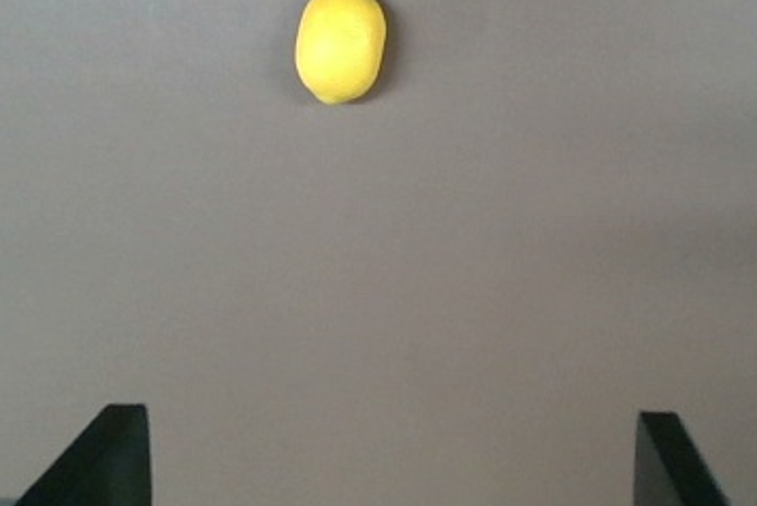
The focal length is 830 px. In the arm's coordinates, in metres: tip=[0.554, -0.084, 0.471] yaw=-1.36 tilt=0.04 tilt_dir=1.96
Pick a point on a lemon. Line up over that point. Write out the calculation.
Lemon: pixel (342, 33)
Where the gripper would land: (456, 161)
Offset right in the picture ≈ -0.076 m
Offset up in the picture ≈ 0.098 m
Picture right, in the arm's axes = (cos(yaw), sin(yaw)) = (cos(-1.36), sin(-1.36)) = (0.209, -0.978)
Picture up, in the arm's axes = (-sin(yaw), cos(yaw)) = (0.978, 0.209)
Move = offset right · picture right + offset up · picture up = -0.076 · (0.209, -0.978) + 0.098 · (0.978, 0.209) = (0.080, 0.095) m
Goal = tip + move = (0.554, -0.084) + (0.080, 0.095) = (0.634, 0.011) m
Length of the move = √(0.080² + 0.095²) = 0.124 m
Lined up before moving (within 0.02 m)? 0.124 ≥ 0.02, so no
